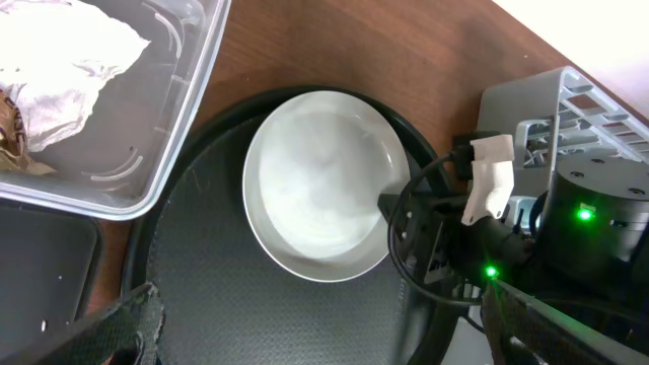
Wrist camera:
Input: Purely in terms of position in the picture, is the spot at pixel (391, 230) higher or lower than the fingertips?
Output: In the picture, the spot at pixel (391, 230) appears higher than the fingertips.
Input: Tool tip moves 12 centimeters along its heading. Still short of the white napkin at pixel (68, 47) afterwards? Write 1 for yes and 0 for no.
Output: 1
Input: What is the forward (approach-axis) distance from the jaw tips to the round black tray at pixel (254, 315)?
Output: Looks like 14.6 centimeters.
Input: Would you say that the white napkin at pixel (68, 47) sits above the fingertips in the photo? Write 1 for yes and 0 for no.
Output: 1.
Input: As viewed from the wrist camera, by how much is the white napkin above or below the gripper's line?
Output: 5.8 centimeters up.
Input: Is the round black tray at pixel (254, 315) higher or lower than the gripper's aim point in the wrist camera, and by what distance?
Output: Roughly 17.0 centimeters down.
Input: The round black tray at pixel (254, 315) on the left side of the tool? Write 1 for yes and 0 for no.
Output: 1
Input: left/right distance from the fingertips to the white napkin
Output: I'd say 17.6 centimeters left.
